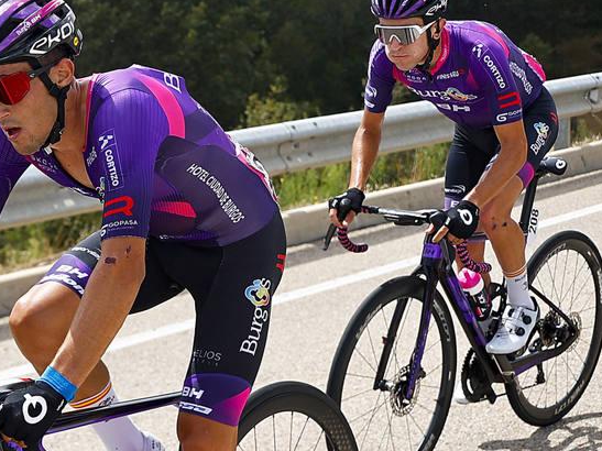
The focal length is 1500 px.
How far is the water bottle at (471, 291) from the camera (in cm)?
660.2
